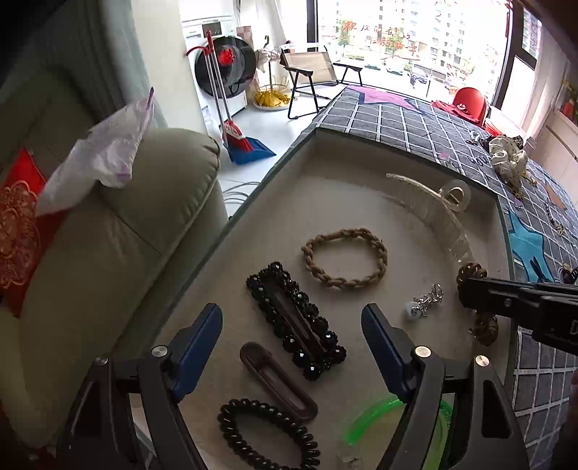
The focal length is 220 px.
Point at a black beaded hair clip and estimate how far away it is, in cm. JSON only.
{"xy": [296, 320], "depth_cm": 12.7}
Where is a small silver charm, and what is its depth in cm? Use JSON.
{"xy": [416, 309], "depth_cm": 12.7}
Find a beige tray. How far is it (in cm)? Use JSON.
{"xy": [330, 183], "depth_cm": 20.1}
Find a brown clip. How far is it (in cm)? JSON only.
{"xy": [257, 359], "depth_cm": 11.6}
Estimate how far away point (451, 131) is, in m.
0.303
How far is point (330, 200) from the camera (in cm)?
18.9
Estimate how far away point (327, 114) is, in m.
0.308
